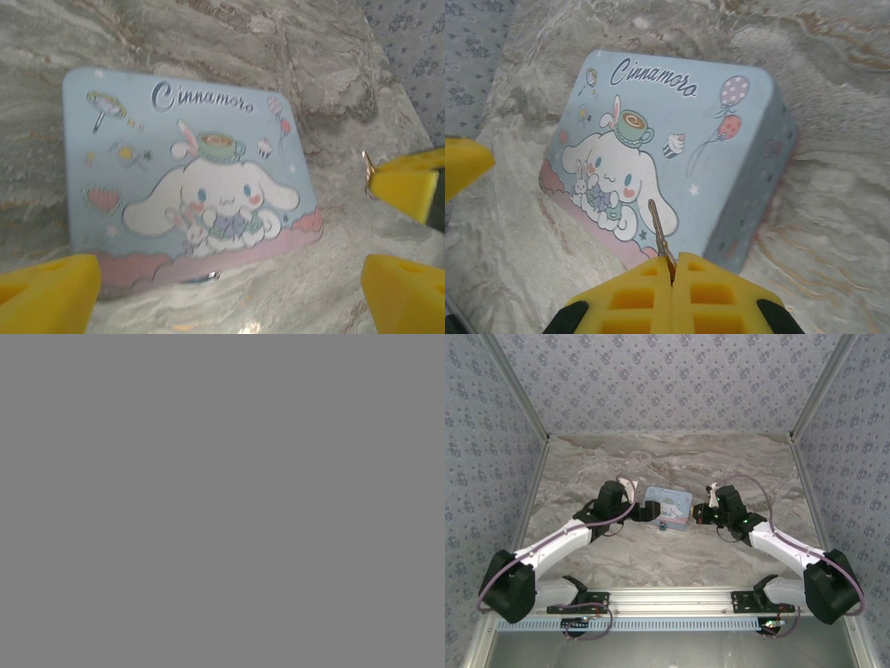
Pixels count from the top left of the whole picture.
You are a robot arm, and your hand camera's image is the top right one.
Compute the depth of the point at <673, 214> in camera coordinates. Use inches.
5.7
distance camera the point at <470, 287>
Use inches.
17.0
In the actual world, the point at <571, 36> is how far from the point at <800, 296>, in inches?
17.3
Okay, the point at <571, 36> versus the point at <754, 60>: which one's closer to the camera?
point at <754, 60>
